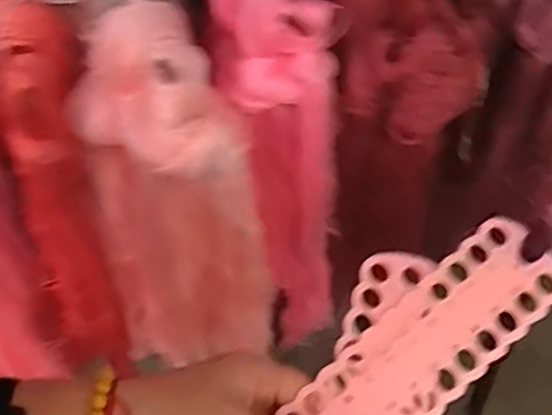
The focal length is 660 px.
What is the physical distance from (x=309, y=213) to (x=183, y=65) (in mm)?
222

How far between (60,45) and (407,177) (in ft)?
1.117

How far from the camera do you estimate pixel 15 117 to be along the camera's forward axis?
494 millimetres

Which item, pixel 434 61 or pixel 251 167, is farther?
pixel 251 167

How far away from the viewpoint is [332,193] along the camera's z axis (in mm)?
637

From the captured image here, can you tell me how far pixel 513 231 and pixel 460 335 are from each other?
6.9 centimetres

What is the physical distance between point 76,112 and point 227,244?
177mm

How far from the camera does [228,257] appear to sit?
624 millimetres

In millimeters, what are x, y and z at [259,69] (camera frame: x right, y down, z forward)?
(-13, -110, 523)

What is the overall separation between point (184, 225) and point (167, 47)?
0.171 metres

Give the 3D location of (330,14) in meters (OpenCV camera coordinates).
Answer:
(0.041, -0.144, 0.484)

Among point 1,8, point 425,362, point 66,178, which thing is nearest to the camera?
point 425,362

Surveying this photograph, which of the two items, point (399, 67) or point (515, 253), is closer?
point (515, 253)

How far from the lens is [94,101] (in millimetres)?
531

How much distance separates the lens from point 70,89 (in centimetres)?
55.0

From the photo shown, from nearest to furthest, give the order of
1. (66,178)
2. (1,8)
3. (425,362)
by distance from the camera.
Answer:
1. (425,362)
2. (1,8)
3. (66,178)

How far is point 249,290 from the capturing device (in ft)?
2.225

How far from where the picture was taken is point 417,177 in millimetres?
652

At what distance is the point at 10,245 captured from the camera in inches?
23.55

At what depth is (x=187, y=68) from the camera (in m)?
0.477

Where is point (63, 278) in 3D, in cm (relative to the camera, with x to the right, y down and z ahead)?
(-21.3, 6.9, 68.0)

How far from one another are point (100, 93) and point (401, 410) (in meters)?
0.326

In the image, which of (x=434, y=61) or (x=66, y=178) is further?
(x=66, y=178)
